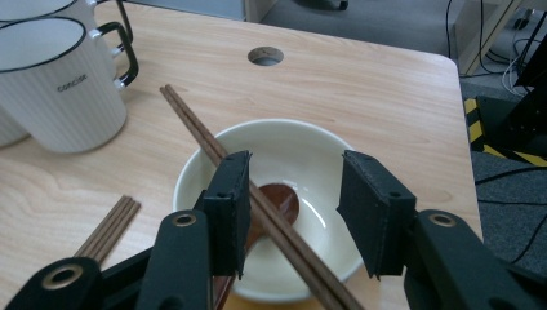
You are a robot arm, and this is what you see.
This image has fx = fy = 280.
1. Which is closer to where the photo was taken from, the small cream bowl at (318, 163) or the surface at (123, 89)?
small cream bowl at (318, 163)
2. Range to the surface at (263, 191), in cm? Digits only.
21.9
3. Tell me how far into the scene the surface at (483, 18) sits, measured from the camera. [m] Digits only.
1.210
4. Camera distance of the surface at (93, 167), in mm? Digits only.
263
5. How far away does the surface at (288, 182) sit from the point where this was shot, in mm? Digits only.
228
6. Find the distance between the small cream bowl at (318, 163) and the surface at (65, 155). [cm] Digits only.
24.5
